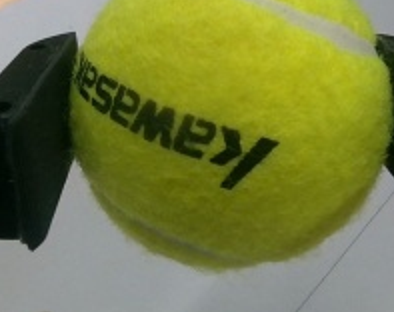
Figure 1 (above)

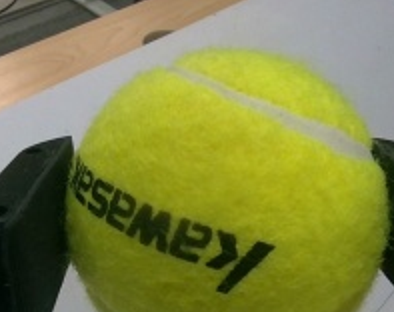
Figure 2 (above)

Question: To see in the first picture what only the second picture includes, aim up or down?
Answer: up

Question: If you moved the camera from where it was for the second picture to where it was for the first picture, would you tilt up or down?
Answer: down

